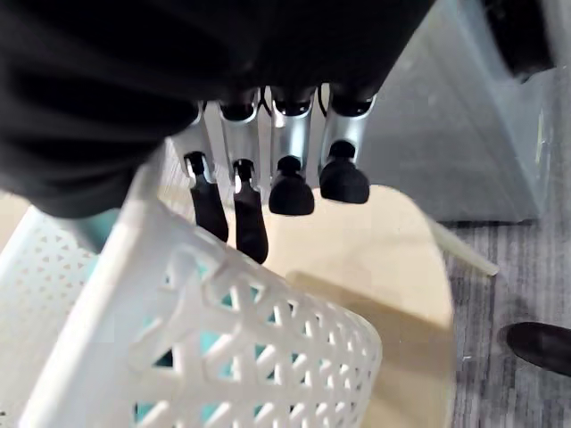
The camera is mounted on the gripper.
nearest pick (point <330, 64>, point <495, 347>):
Point <330, 64>.
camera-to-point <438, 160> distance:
0.432 m.
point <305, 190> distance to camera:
0.129 m.
